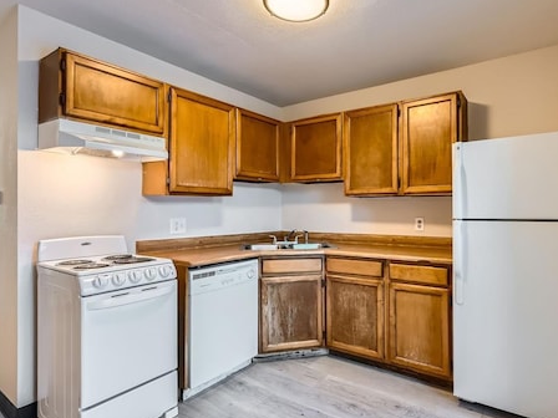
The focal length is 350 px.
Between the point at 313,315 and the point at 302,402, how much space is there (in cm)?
79

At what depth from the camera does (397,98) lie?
3178 millimetres

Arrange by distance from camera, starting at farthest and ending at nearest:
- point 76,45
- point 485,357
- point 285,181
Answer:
point 285,181
point 76,45
point 485,357

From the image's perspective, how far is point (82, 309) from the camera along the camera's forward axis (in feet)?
6.12

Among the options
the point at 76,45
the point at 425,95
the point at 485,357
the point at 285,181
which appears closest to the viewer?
the point at 485,357

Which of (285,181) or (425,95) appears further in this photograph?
(285,181)

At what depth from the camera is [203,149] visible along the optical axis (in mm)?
2898

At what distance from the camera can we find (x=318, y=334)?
2.98 meters

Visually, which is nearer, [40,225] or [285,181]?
[40,225]

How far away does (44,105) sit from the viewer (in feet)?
7.47

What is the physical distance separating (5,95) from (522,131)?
3528mm

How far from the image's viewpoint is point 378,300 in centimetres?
268

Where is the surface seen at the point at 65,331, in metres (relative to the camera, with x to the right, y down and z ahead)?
(-1.10, 0.65, 1.99)

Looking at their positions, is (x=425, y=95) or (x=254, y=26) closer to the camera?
(x=254, y=26)

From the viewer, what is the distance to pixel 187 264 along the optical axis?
2432 mm

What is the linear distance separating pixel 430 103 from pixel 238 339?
7.66ft

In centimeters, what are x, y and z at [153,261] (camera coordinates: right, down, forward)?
(-74, 32, 224)

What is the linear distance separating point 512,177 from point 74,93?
8.45 feet

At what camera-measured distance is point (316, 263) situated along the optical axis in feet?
9.77

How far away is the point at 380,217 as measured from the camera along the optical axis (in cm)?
326

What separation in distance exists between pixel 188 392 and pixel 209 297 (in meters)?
0.62

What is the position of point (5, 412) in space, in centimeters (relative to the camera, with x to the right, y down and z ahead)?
(-164, 124, 233)

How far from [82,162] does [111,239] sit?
549mm
